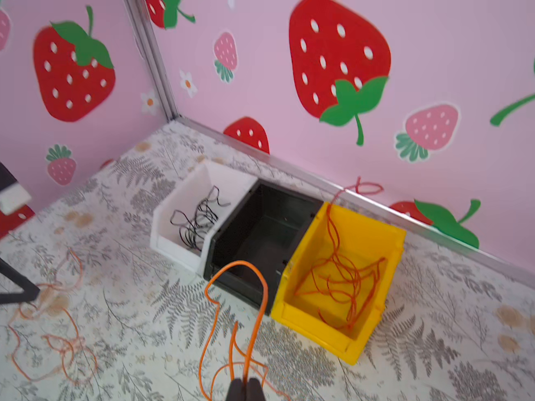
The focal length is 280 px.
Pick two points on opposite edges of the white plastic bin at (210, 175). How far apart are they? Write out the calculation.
Physical size ≈ 18.6 cm
Edges: (169, 258), (223, 165)
Size in the image = √((223 − 169)² + (258 − 165)²) = 108 px
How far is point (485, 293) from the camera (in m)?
0.398
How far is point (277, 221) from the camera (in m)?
0.517
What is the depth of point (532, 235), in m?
0.393
